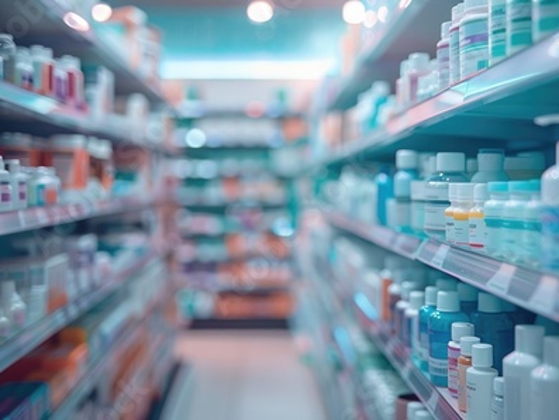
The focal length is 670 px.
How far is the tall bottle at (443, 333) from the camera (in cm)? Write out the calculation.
Edge pixels: (457, 293), (429, 379)
Actual size ≈ 23.1 cm
Apparent size = √((457 - 429)² + (379 - 293)²) = 90 px
Distance = focal length × actual size / apparent size = 670 × 23.1 / 90 = 172.0 cm
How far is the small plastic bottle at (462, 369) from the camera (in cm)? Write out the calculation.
Edge pixels: (474, 336), (460, 410)
Actual size ≈ 17.2 cm
Apparent size = √((474 - 460)² + (410 - 336)²) = 75 px
Distance = focal length × actual size / apparent size = 670 × 17.2 / 75 = 153.7 cm
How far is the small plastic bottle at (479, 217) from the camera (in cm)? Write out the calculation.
Edge pixels: (479, 183), (475, 249)
Actual size ≈ 14.3 cm
Apparent size = √((479 - 475)² + (249 - 183)²) = 66 px
Distance = focal length × actual size / apparent size = 670 × 14.3 / 66 = 145.2 cm
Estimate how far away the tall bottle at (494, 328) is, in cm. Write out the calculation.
Edge pixels: (480, 292), (500, 375)
Actual size ≈ 19.7 cm
Apparent size = √((500 - 480)² + (375 - 292)²) = 85 px
Distance = focal length × actual size / apparent size = 670 × 19.7 / 85 = 155.3 cm
